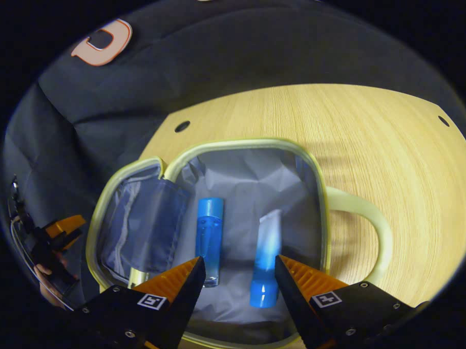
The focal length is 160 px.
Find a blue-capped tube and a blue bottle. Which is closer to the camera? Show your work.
Blue-capped tube: at (266, 261), depth: about 15.9 cm
Blue bottle: at (209, 238), depth: about 21.3 cm
Depths: 15.9 < 21.3
Closer to the camera: blue-capped tube
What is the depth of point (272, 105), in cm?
33.2
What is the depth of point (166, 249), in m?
0.22
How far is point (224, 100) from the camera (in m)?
0.41
